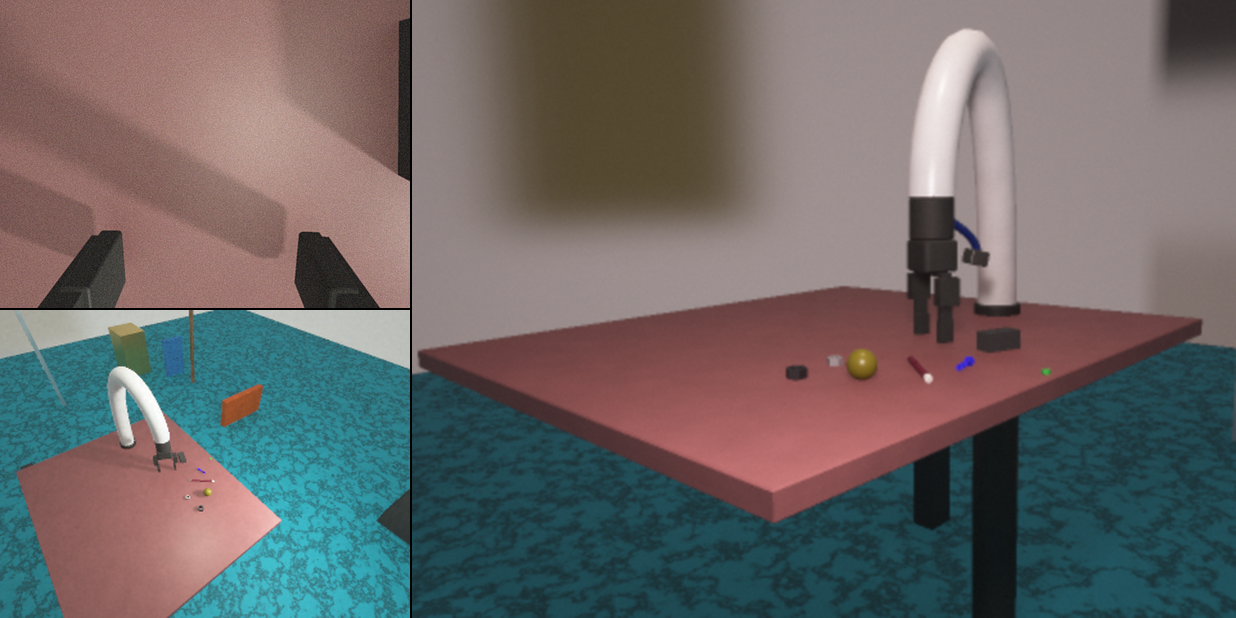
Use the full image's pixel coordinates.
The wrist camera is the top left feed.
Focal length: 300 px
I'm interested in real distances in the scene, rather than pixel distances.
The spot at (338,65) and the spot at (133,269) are 119 mm apart.
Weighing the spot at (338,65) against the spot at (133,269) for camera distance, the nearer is the spot at (338,65).
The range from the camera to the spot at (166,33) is 109 mm.
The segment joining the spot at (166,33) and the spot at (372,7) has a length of 74 mm.
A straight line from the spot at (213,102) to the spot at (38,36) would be 67 mm long.
